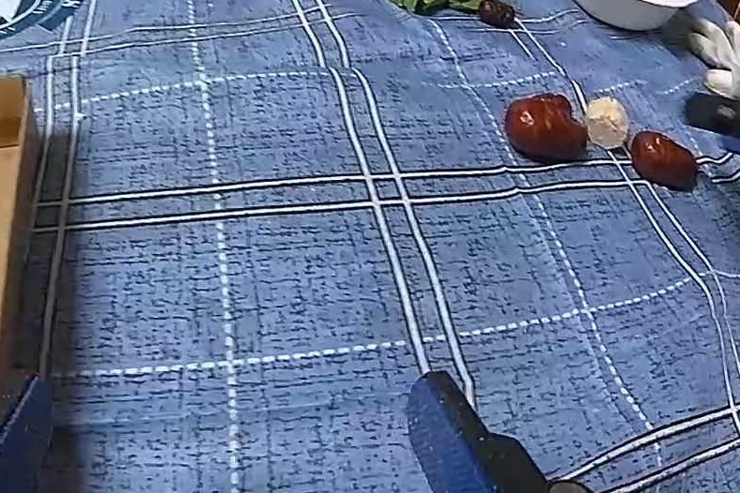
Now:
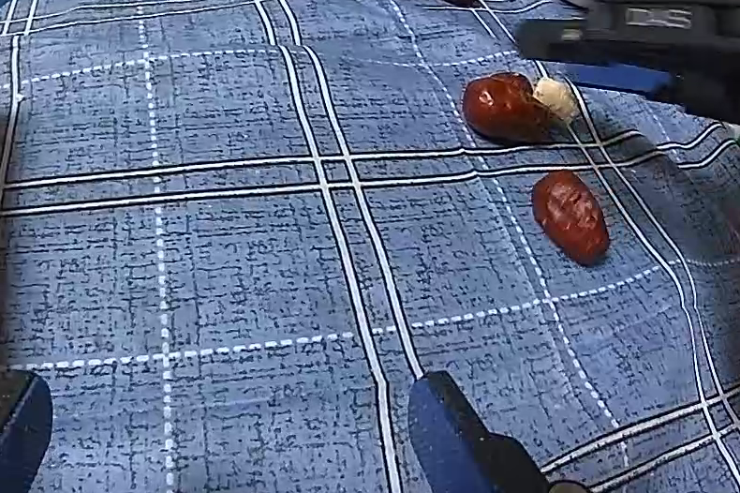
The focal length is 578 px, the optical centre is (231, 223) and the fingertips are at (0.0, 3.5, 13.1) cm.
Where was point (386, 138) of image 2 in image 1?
[433, 157]
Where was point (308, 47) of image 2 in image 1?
[357, 69]
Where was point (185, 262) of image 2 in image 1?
[247, 275]
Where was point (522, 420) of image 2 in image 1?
[562, 423]
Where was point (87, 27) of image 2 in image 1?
[143, 49]
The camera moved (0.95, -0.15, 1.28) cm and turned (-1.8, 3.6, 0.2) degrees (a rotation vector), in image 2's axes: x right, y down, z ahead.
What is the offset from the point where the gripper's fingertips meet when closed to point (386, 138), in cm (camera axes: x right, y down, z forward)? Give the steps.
In image 1: (433, 157)
Lens distortion: small
Corrected for the turn = (433, 157) rotated by (1.8, -3.6, -0.2) degrees = (394, 139)
Shift in x = 394 - 386 = 8 px, too small to triangulate
Depth ≈ 26.7 cm
Right of the camera ≈ 7.4 cm
Down from the camera ≈ -4.1 cm
Offset = (right, down, depth) - fingertips = (7.4, -4.1, 26.7) - (0.0, 3.5, 13.1) = (7.4, -7.6, 13.6) cm
If I closed now, would that point be between the fingertips? no
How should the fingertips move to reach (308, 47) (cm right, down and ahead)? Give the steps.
In image 1: (357, 69)
Lens distortion: too large to triangulate
Depth ≈ 30.4 cm
Right of the camera ≈ 4.2 cm
Down from the camera ≈ -9.7 cm
Offset = (right, down, depth) - fingertips = (4.2, -9.7, 30.4) - (0.0, 3.5, 13.1) = (4.2, -13.2, 17.3) cm
If I closed now, would that point be between the fingertips? no
